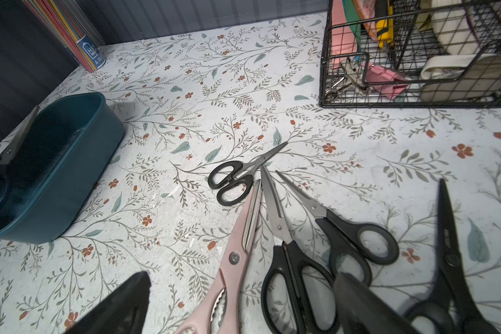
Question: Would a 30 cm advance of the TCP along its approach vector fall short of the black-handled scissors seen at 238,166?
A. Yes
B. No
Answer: B

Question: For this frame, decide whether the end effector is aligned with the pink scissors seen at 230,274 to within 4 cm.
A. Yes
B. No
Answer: B

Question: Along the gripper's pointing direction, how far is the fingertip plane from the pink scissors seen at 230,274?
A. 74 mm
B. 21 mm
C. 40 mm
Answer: A

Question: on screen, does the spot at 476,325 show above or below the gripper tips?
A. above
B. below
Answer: B

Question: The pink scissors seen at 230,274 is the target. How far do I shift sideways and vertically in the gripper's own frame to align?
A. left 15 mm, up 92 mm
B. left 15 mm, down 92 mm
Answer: B

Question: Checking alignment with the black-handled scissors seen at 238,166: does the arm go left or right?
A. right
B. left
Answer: B

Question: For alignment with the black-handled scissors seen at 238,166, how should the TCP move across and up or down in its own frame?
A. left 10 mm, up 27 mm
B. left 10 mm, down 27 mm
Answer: B

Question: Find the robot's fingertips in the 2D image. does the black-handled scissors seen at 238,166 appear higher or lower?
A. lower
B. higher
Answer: B

